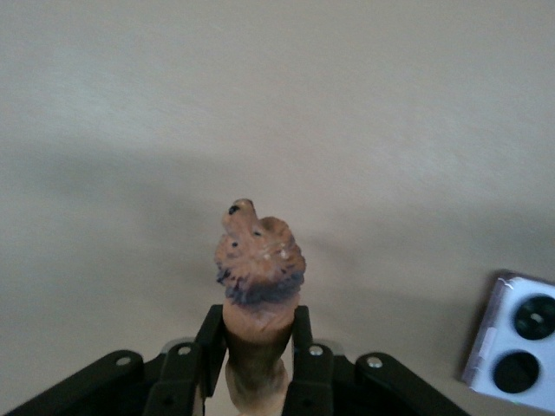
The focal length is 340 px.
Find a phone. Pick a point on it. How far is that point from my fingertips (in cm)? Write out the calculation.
Where the fingertips would meet: pixel (259, 338), depth ≈ 16.4 cm
Phone: pixel (519, 341), depth ≈ 21.3 cm
Ahead = object depth − fingertip depth = 21.3 − 16.4 = 4.9 cm
Right of the fingertips ≈ 16.4 cm
Down from the fingertips ≈ 2.1 cm
Total distance = √(ahead² + right² + down²) = √(4.9² + 16.4² + 2.1²) = 17.2 cm
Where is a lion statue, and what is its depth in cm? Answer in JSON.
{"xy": [257, 282], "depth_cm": 10.8}
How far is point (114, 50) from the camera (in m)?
0.22
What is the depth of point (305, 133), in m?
0.22
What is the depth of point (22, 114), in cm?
23.0
